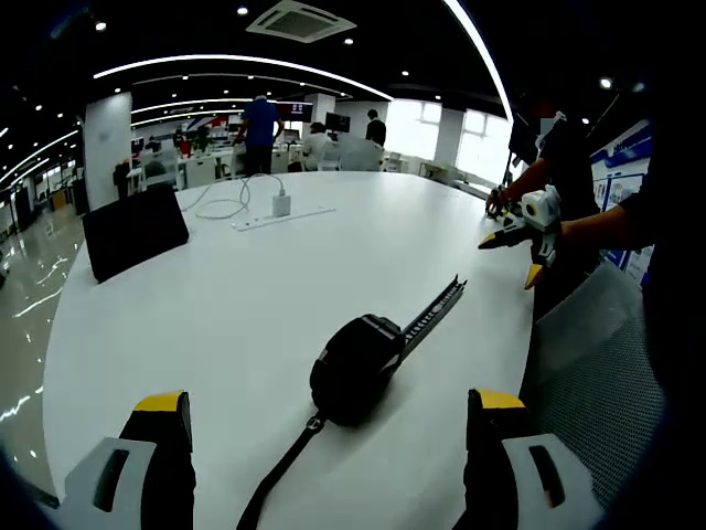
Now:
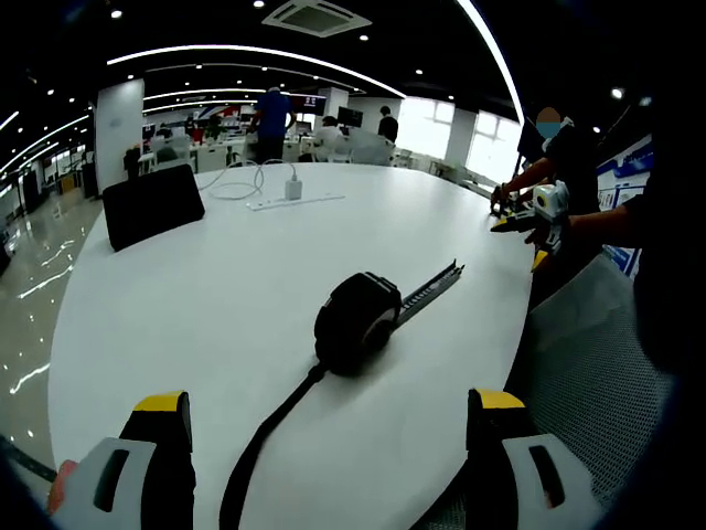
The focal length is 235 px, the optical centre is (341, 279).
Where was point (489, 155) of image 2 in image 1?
[478, 153]
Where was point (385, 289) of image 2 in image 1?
[388, 336]
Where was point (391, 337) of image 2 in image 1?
[394, 376]
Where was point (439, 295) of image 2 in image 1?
[443, 317]
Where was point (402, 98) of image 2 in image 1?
[389, 101]
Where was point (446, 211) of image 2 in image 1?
[440, 218]
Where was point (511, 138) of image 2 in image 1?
[500, 135]
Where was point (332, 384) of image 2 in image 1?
[334, 434]
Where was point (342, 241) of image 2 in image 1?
[336, 261]
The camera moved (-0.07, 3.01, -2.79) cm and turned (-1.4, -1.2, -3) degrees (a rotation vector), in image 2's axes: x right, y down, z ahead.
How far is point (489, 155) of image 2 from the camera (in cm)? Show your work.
In image 1: (478, 153)
Lens distortion: too large to triangulate
Depth by eye ≈ 395.2 cm
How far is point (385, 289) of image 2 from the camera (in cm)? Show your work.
In image 1: (388, 336)
Lens distortion: small
Corrected for the turn = (388, 336) rotated by (1.4, 1.2, 3) degrees = (390, 333)
Disparity in y = 333 − 289 = 44 px
Pixels from centre = 333 − 279 = 54 px
Depth = (focal length × move down − pixels from centre × move ahead) / disparity = (235 × 3.01 − 54 × (-2.79)) / 44 = (707.35 − (-150.66)) / 44 = 858.01 / 44 = 19.5 cm
